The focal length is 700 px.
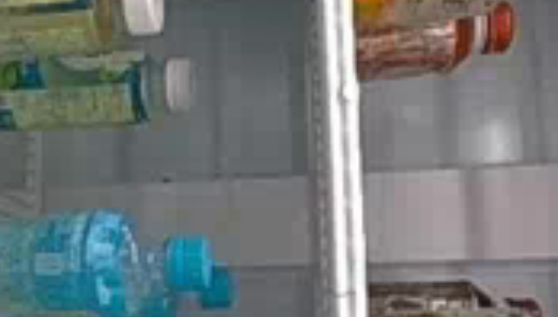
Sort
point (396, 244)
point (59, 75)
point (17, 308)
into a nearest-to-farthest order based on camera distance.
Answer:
point (17, 308), point (59, 75), point (396, 244)

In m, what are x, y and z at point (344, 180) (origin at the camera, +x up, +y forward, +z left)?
(-0.010, 0.313, -0.027)

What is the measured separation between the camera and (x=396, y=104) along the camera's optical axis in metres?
0.700

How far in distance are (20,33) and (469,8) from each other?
260 mm

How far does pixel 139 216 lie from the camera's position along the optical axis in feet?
2.175

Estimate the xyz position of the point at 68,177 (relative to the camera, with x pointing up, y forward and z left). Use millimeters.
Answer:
(-19, 689, 214)

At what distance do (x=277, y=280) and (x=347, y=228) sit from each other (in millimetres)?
358

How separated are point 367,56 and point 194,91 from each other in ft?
0.766

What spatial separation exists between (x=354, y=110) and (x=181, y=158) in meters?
0.397

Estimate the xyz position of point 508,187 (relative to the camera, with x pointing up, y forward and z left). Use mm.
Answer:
(-28, 656, -198)

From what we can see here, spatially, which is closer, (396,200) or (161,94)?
(161,94)

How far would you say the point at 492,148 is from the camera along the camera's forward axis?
2.241 feet

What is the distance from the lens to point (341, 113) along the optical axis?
32.1cm

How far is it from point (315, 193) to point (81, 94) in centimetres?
24.4

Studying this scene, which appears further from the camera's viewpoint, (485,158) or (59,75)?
(485,158)

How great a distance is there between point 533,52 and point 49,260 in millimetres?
514

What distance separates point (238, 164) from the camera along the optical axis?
0.691m

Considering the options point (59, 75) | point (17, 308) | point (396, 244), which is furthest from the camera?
point (396, 244)

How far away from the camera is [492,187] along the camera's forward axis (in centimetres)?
65.6

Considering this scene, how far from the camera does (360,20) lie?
432mm

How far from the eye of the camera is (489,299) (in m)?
0.484

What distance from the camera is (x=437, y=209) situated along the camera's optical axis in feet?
2.141

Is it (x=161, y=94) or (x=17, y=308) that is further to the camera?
(x=161, y=94)
